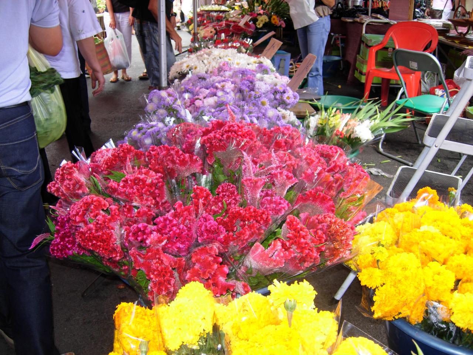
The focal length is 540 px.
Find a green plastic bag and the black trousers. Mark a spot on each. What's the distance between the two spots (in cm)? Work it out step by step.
Green plastic bag: at (46, 100), depth ≈ 232.4 cm
Black trousers: at (75, 117), depth ≈ 315.7 cm
Difference in the image plane ≈ 12.3 cm
Depth difference = 315.7 - 232.4 = 83.3 cm
Total distance = sqrt(difference in the image plane^2 + depth difference^2) = sqrt(12.3^2 + 83.3^2) = 84.2 cm
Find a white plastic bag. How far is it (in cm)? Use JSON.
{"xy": [116, 49], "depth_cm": 480.4}
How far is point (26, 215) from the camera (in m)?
1.974
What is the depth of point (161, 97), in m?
2.411
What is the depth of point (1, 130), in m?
1.894
